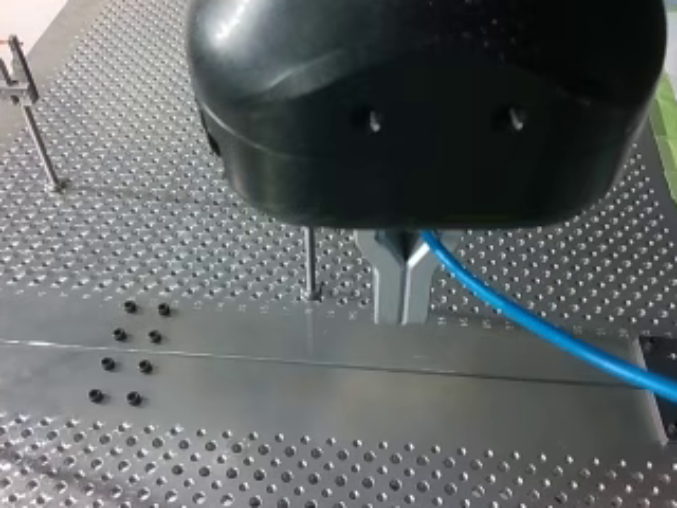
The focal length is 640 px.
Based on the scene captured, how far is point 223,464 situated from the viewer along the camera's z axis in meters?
0.477

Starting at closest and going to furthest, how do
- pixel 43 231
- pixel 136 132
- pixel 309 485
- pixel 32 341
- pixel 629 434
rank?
pixel 309 485, pixel 629 434, pixel 32 341, pixel 43 231, pixel 136 132

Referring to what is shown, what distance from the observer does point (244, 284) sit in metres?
0.598

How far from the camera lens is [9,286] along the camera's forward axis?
0.592 metres

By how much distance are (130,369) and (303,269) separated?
0.584 ft

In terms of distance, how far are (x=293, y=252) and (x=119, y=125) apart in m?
0.289

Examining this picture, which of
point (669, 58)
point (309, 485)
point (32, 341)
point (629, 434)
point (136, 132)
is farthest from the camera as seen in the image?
point (669, 58)

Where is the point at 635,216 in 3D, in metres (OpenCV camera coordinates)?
(0.310, -0.039, 0.669)

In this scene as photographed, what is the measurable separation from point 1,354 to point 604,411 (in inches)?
19.54

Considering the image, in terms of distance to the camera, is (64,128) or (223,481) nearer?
(223,481)

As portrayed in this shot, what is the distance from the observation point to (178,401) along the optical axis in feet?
1.685

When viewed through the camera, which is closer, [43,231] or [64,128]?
[43,231]

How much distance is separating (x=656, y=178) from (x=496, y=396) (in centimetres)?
35.7

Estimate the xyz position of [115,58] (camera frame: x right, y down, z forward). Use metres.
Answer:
(-0.292, -0.256, 0.858)

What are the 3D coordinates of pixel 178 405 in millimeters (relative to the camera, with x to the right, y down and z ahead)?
(-127, 120, 511)

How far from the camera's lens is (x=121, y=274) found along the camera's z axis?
23.81 inches

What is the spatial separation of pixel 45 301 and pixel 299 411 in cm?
25.5

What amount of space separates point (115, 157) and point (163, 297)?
0.711ft

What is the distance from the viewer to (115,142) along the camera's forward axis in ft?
2.420

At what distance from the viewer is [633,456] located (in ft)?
1.593

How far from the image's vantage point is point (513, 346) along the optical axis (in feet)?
1.817

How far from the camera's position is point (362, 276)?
0.607m

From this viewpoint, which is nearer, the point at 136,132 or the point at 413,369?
the point at 413,369
